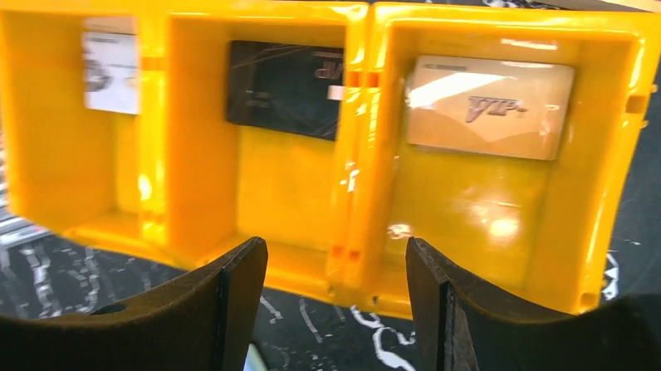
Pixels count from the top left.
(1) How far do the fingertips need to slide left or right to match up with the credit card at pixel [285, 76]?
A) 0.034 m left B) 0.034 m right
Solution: A) 0.034 m left
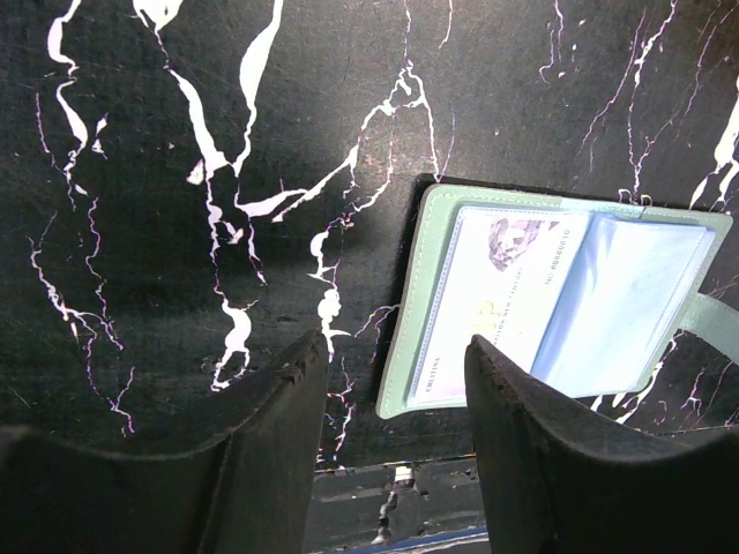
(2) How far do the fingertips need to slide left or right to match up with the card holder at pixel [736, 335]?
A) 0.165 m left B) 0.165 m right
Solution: B) 0.165 m right
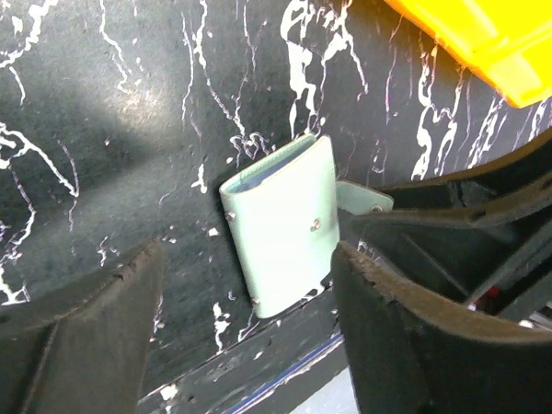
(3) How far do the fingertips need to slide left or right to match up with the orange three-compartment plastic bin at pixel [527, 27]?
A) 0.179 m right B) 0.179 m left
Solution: A) 0.179 m right
